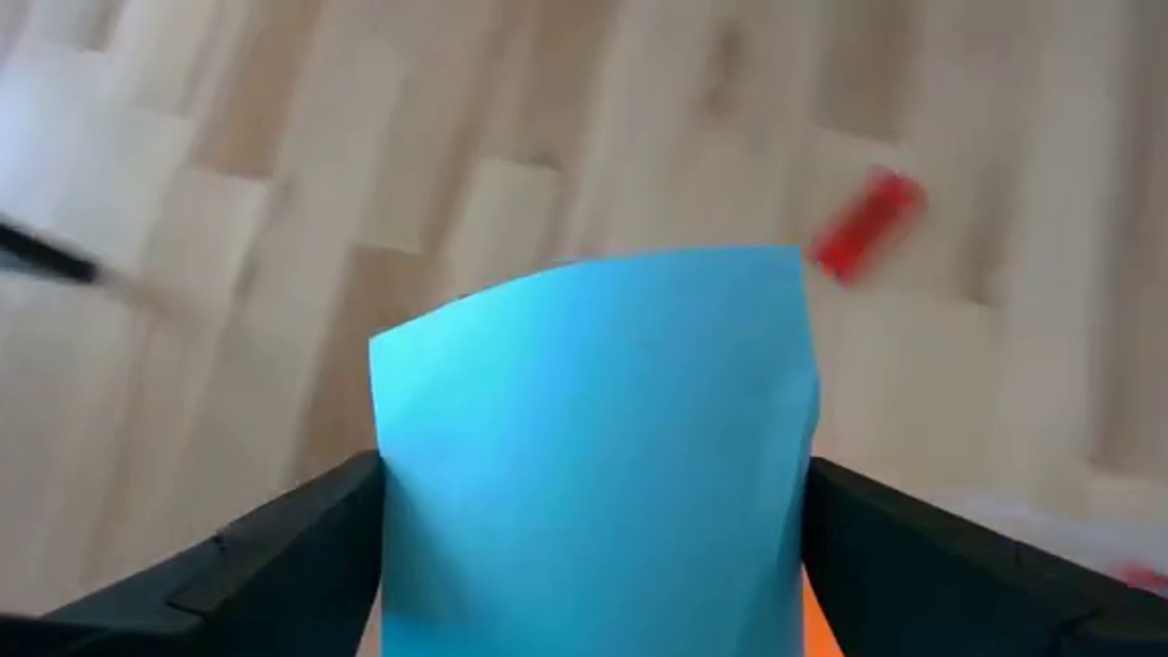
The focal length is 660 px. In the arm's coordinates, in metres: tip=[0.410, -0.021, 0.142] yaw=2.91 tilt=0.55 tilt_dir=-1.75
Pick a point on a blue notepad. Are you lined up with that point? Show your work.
Blue notepad: at (596, 394)
Where the gripper would land: (606, 489)
Gap right in the picture ≈ -0.003 m
Gap up in the picture ≈ 0.011 m
Picture right, in the arm's axes = (cos(yaw), sin(yaw)) = (cos(2.91), sin(2.91)) = (-0.973, 0.230)
Picture up, in the arm's axes = (-sin(yaw), cos(yaw)) = (-0.230, -0.973)
Move = gap right × picture right + gap up × picture up = -0.003 × (-0.973, 0.230) + 0.011 × (-0.230, -0.973) = (0.000, -0.011) m
Goal = tip + move = (0.410, -0.021) + (0.000, -0.011) = (0.410, -0.032) m
Distance to move = √(0.000² + (-0.011)²) = 0.011 m
Lined up (within 0.02 m)? 0.011 < 0.02, so yes
